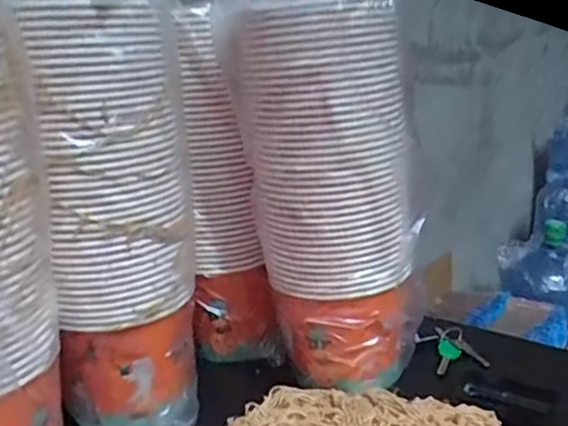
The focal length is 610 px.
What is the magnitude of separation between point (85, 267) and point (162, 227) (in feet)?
0.269

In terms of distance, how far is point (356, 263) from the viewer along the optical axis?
0.651 meters

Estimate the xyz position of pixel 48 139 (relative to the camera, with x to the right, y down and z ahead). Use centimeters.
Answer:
(-21.5, -6.8, 56.5)

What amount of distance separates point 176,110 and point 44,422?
12.57 inches

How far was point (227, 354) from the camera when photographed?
2.582 ft

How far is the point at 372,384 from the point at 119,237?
31.2cm

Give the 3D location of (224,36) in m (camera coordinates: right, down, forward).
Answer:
(-0.063, -0.187, 0.642)

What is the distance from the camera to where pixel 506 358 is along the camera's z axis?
72.5cm

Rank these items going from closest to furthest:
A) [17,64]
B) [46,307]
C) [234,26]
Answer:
[17,64], [46,307], [234,26]

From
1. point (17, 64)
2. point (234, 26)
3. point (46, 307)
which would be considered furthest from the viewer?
point (234, 26)

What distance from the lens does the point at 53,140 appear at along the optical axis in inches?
22.29

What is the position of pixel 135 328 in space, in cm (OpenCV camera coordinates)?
(-15.2, 11.8, 63.2)

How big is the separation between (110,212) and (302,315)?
22.6 centimetres

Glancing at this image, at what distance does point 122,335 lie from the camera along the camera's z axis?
62.9 cm

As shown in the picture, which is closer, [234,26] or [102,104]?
[102,104]

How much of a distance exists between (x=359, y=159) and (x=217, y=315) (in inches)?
10.50

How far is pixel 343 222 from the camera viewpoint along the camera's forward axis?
25.76 inches

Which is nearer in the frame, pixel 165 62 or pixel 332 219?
pixel 165 62

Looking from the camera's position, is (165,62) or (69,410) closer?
(165,62)

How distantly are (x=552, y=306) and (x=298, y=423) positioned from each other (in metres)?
1.308

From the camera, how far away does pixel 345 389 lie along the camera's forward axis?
0.677 meters

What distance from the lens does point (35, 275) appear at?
21.02 inches

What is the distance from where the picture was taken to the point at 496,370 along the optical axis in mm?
722
